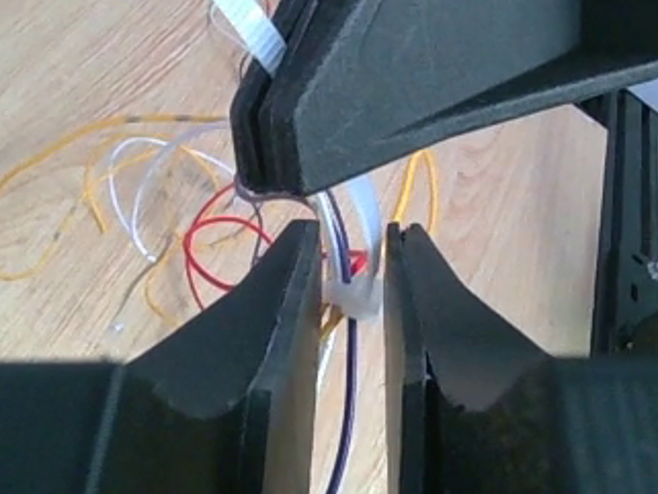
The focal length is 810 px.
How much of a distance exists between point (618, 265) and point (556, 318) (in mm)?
82

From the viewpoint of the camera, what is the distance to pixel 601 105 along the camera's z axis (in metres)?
0.738

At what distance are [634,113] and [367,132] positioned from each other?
69.9 cm

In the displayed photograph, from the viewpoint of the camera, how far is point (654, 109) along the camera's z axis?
766 millimetres

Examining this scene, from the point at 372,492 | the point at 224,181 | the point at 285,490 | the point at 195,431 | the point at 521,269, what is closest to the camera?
the point at 195,431

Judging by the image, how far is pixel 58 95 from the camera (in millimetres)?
424

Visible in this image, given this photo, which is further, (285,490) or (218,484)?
(285,490)

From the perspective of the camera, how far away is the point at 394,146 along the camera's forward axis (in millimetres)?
111

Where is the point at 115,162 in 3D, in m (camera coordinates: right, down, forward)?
(-0.112, -0.045, 0.422)

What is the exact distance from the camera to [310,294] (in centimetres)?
10.9

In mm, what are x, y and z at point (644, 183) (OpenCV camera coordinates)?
(271, -54, 679)

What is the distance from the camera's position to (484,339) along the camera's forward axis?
0.294ft

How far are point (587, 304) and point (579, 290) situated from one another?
0.011 meters

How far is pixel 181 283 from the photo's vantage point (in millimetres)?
408

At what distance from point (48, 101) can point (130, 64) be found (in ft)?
0.194

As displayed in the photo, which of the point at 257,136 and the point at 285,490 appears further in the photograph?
the point at 257,136

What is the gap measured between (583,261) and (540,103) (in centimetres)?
48.6

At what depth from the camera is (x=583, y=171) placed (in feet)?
2.108

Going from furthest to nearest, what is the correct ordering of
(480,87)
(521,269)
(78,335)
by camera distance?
(521,269) → (78,335) → (480,87)

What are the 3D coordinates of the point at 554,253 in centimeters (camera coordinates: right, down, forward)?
(16.1, 0.4, 57.2)

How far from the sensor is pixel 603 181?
2.142ft

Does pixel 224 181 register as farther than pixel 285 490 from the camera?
Yes

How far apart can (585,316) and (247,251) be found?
9.93 inches
